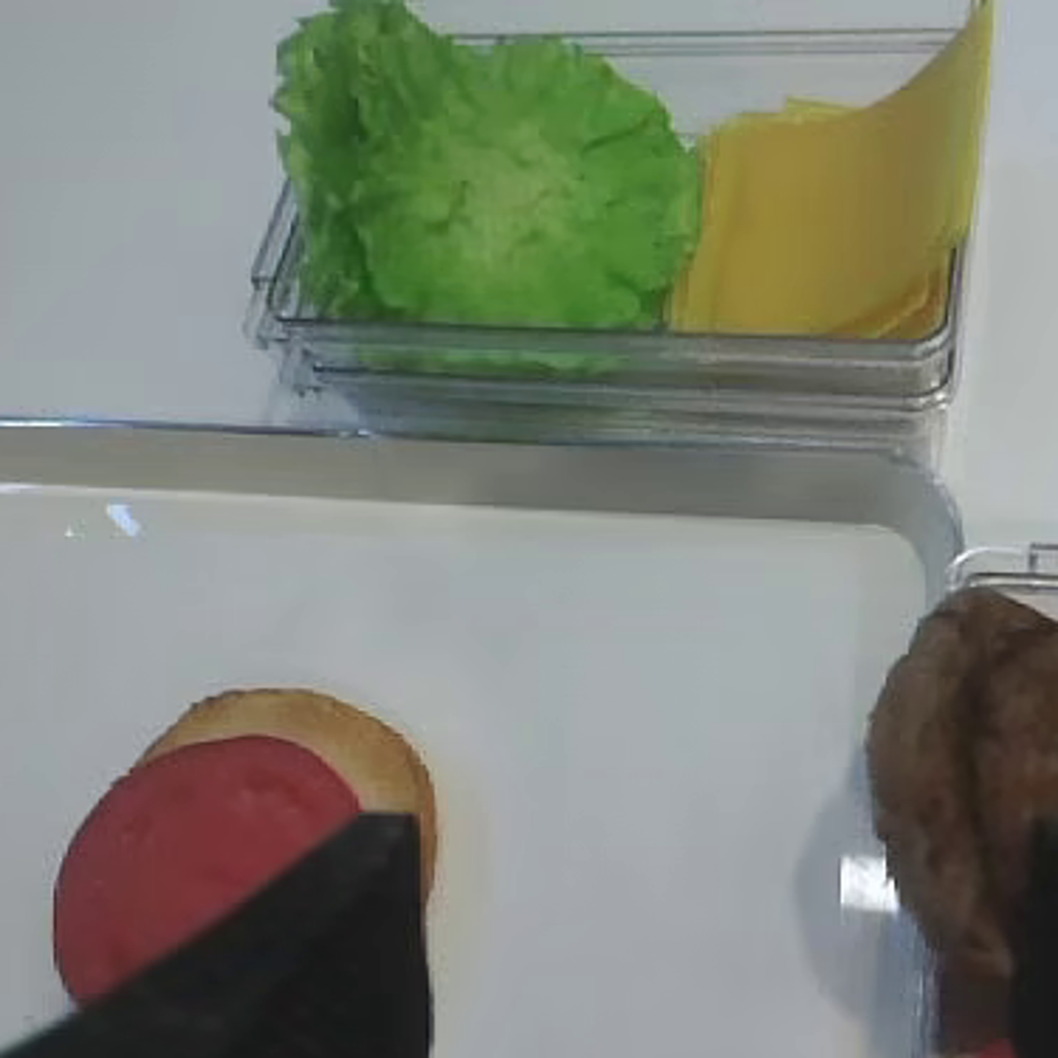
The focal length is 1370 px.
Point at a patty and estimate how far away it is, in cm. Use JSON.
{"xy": [923, 791], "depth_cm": 29.4}
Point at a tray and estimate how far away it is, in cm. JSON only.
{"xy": [627, 647], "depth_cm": 39.9}
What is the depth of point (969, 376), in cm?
42.3
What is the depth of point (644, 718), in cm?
38.8
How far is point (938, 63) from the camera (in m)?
0.389
